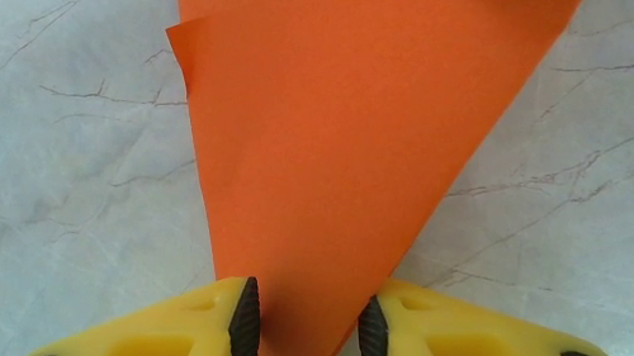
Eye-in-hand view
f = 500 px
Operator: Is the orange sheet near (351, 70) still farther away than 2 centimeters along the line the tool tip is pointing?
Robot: Yes.
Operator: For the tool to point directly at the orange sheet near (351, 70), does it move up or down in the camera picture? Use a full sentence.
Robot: To be aimed dead at the orange sheet near (351, 70), I should move in my camera view up.
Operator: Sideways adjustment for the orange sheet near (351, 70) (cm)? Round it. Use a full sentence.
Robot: To be in line with the orange sheet near (351, 70), the fingertips should slide 1 centimeter right.
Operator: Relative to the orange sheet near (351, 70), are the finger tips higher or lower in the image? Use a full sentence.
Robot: The finger tips are lower in the image.
